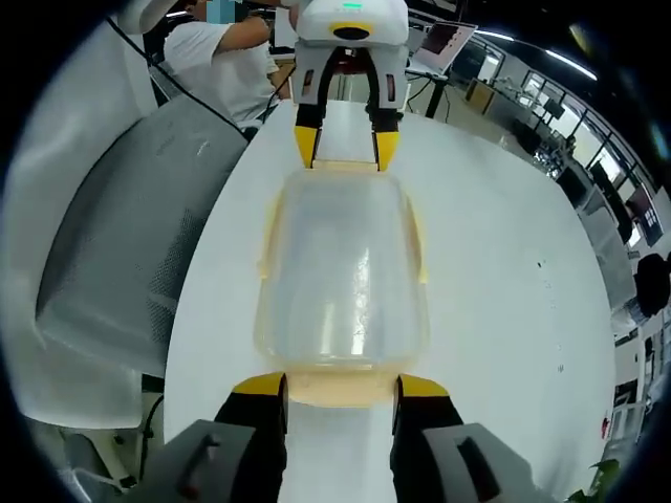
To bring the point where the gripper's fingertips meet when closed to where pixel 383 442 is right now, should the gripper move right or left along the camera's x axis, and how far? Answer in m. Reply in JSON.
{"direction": "right", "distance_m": 0.036}

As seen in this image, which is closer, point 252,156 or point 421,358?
point 421,358

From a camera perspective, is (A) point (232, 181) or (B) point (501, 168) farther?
(B) point (501, 168)

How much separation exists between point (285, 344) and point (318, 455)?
0.125 metres

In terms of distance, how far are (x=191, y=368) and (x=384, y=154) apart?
29.4 centimetres

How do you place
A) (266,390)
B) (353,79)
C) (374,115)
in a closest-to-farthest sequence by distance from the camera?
(266,390)
(374,115)
(353,79)

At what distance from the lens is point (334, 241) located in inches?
8.48

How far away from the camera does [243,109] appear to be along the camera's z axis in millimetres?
601

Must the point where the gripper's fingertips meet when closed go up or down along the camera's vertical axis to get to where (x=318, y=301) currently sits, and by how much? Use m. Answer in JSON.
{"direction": "up", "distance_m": 0.027}

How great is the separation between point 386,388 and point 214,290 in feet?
0.692

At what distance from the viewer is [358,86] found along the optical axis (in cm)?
180.2

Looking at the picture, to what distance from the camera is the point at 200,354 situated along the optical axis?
0.631 feet

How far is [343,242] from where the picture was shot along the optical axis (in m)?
0.215

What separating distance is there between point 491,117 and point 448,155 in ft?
15.760

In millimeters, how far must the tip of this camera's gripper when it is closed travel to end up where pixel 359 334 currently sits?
48

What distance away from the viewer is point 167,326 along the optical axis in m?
0.209

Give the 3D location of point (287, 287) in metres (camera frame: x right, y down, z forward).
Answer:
(-0.043, 0.017, 0.193)

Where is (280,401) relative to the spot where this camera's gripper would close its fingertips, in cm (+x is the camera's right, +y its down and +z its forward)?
(-3.5, 0.0, -5.0)

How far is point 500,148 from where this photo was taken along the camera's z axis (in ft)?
1.734

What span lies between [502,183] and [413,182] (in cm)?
29.4

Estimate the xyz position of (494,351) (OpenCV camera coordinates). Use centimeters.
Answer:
(20.8, 11.0, 22.2)

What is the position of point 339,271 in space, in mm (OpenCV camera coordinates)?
(2, 3, 200)

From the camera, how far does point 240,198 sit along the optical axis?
11.53 inches

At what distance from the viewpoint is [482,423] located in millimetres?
177

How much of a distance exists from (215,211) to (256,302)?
0.517 feet

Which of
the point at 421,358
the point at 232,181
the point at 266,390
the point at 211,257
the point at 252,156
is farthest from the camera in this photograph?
the point at 252,156
